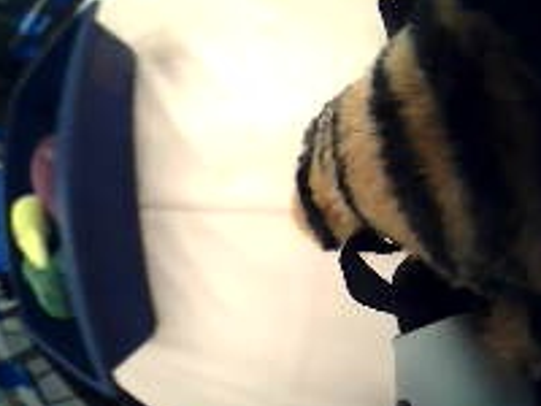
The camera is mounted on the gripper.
Find the depth of the spot at pixel (179,244). Answer in inches. Format: JSON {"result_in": 7.7}
What distance separates the spot at pixel (190,247) from the camera in inches? Format: JSON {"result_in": 7.7}
Let me know the depth of the spot at pixel (36,250). Answer in inches. Format: JSON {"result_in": 5.1}
Quick one: depth of the spot at pixel (163,253) in inches? Format: JSON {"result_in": 7.8}
